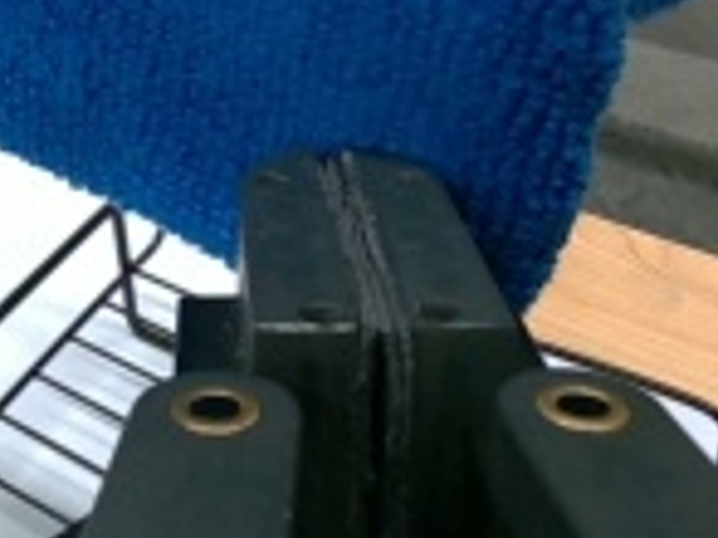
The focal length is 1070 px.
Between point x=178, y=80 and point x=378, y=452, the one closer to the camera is point x=378, y=452.
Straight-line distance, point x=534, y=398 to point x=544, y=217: 0.04 m.
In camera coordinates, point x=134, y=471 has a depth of 0.06 m.
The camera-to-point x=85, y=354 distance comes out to 0.37 m.
